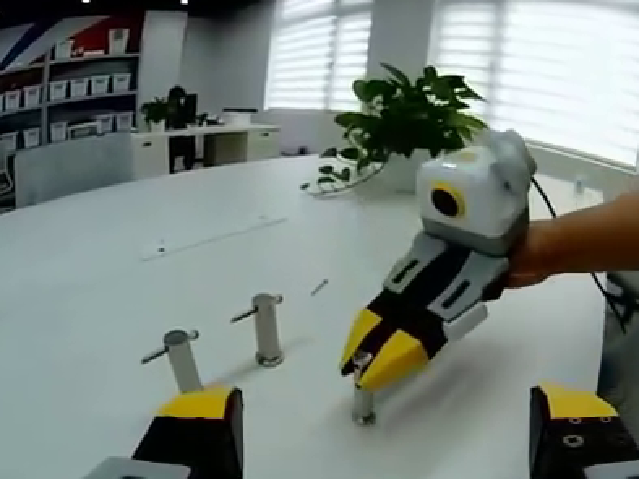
**What is the true 3D distance from the spot at pixel x=117, y=120 to the plant at pixel x=398, y=116? In cm, please.**
487 cm.

**From the camera's viewpoint, is the spot at pixel x=527, y=39 closer in than the plant at pixel x=398, y=116?**
No.

**What's the distance to the spot at pixel x=467, y=163 from the camera position? In cm, please.**
21 cm.

**dist the spot at pixel x=338, y=197 to the spot at pixel x=527, y=39? In cm, please.**
210 cm.

**Need the closer of the spot at pixel x=117, y=120 and the spot at pixel x=338, y=197 to the camera.**
The spot at pixel x=338, y=197.

